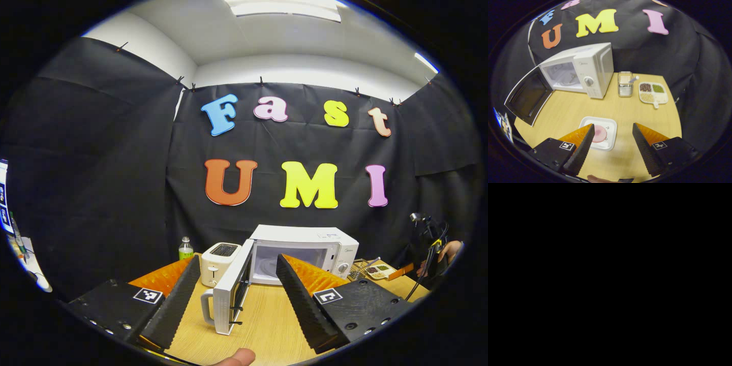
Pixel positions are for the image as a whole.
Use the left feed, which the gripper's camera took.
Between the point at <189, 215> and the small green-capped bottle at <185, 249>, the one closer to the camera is the small green-capped bottle at <185, 249>.
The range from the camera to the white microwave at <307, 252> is 0.54 meters.
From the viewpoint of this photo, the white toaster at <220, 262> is 0.48 meters away.
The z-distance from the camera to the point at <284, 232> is 0.62 meters.
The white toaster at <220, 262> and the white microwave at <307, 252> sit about 0.33 meters from each other.
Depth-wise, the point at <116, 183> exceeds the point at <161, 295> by 0.61 meters.
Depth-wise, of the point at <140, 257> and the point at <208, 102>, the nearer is the point at <140, 257>.
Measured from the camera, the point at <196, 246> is 0.92 meters away.
